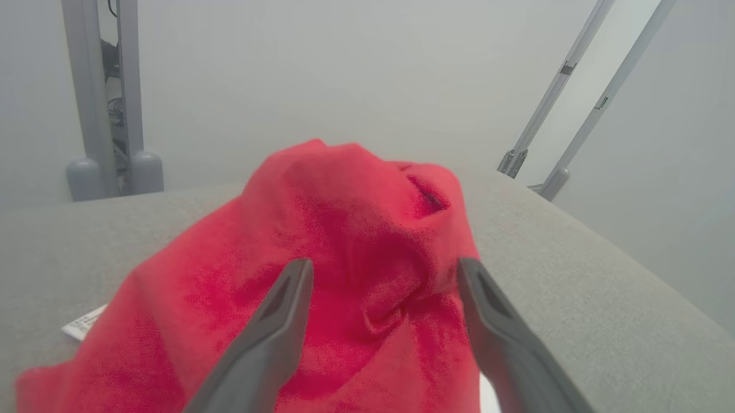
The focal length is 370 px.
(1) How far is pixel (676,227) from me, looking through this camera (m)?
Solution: 0.781
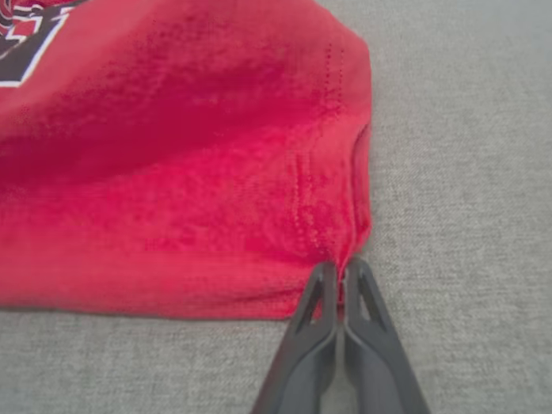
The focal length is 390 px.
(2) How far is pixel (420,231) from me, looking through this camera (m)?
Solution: 0.110
